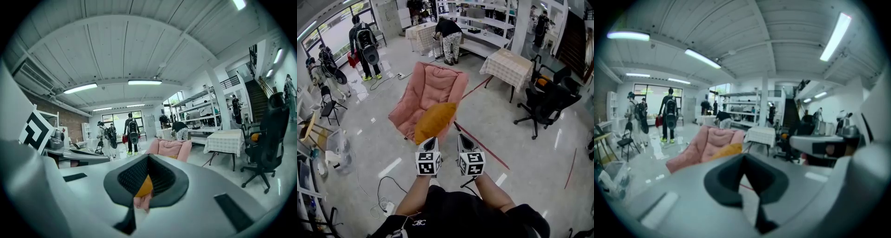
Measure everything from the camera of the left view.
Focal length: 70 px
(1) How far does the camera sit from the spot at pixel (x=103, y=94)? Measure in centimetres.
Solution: 288.5 cm.
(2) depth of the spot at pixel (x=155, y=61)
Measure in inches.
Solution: 65.6 in.
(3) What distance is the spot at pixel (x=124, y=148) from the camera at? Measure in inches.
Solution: 142.0 in.
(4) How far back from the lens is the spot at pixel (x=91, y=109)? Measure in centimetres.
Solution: 382.9 cm.
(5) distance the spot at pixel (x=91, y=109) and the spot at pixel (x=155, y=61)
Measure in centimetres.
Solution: 466.5 cm.
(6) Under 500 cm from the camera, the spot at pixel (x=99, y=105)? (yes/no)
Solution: Yes.
